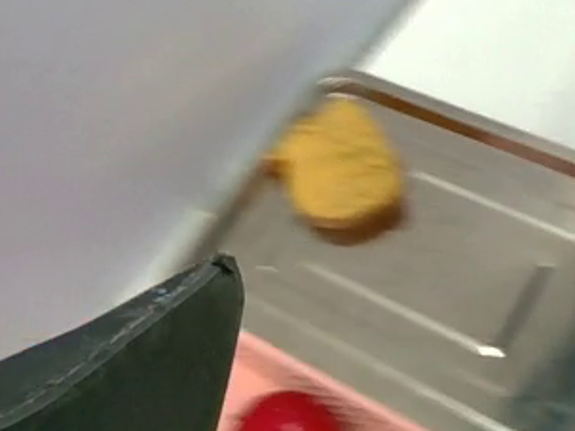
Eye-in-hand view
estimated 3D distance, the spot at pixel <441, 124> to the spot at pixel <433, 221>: 9.1 cm
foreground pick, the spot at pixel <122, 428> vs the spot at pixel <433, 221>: the spot at pixel <122, 428>
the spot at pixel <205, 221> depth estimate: 69.0 cm
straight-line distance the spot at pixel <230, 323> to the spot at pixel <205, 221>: 54.0 cm
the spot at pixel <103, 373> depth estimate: 10.2 cm
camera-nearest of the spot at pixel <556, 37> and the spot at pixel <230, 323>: the spot at pixel <230, 323>
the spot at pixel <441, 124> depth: 66.5 cm
